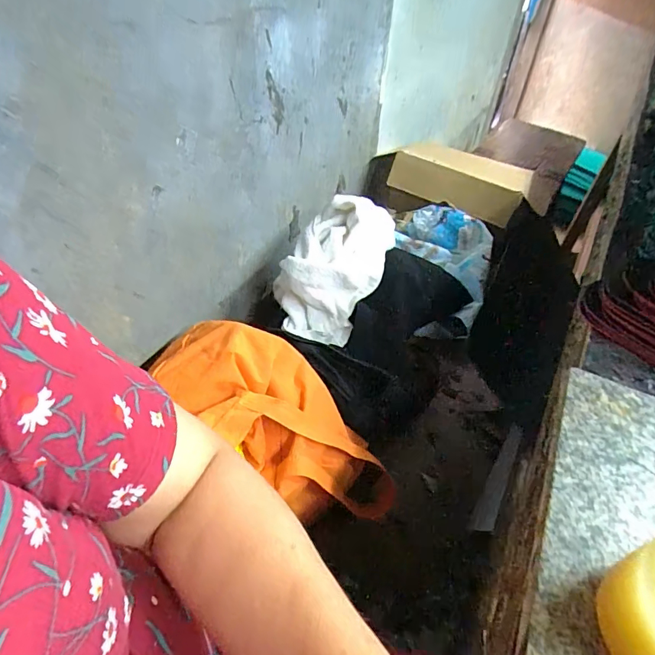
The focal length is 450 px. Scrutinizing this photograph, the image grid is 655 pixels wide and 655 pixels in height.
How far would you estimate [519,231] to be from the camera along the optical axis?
835 mm

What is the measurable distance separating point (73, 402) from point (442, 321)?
22.96 inches

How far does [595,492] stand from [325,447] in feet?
0.926

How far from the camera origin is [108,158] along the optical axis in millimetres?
458

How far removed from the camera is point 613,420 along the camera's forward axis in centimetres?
32.6

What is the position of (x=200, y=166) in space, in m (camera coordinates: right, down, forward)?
(-0.162, -0.204, 0.568)

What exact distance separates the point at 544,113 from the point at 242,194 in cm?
211.2

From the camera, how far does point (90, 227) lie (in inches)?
18.49

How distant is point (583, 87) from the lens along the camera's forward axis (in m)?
2.156

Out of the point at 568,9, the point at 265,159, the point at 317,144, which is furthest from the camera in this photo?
the point at 568,9

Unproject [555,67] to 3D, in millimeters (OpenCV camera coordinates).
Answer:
(1173, -1334, 2300)

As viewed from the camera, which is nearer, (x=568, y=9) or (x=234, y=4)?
(x=234, y=4)

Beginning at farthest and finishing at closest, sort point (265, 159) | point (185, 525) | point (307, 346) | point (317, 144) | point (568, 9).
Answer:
point (568, 9) > point (317, 144) > point (265, 159) > point (307, 346) > point (185, 525)

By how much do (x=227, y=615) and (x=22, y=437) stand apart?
14.8 cm

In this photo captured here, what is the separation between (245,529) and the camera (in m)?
0.261

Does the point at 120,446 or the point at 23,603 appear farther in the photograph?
the point at 120,446

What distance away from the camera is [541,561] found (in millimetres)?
259

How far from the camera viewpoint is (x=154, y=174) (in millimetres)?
511

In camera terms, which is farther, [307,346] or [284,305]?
[284,305]

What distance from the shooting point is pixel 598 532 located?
272 millimetres

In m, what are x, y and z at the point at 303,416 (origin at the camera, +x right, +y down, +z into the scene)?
(-0.026, 0.098, 0.493)

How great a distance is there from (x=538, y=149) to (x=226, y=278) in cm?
102.9

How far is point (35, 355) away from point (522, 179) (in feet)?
3.675
